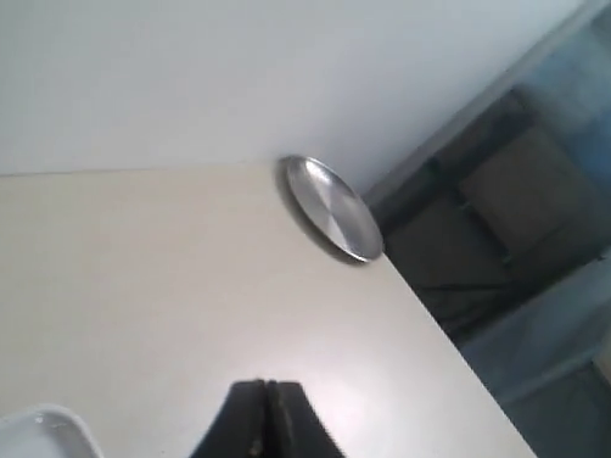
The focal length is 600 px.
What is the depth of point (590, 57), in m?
2.971
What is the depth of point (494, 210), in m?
3.661
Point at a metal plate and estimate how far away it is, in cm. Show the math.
Position in the image: (332, 206)
Opposite edges: (286, 160), (380, 254)
Size in the image = √((380 − 286)² + (254 − 160)²) = 133 px
Actual size ≈ 20.5 cm
Distance from the camera = focal length × actual size ÷ size in the image = 600 × 20.5 ÷ 133 = 92.5 cm
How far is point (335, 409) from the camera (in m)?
0.637
